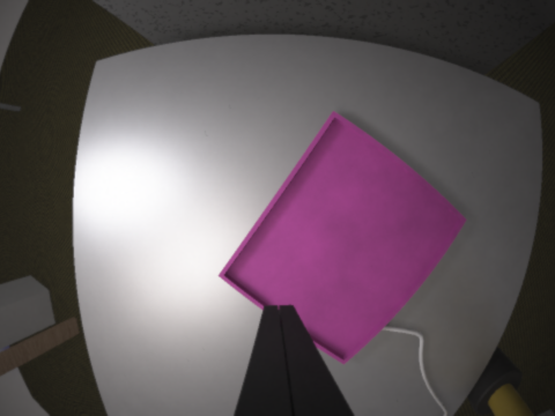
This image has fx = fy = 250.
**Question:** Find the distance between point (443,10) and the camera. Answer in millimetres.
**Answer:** 205 millimetres

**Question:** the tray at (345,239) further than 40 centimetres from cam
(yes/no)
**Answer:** no

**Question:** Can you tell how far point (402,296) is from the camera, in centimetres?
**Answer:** 22.0 centimetres

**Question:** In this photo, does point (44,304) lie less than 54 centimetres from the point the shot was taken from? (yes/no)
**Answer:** no

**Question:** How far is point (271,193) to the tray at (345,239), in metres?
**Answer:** 0.083 metres

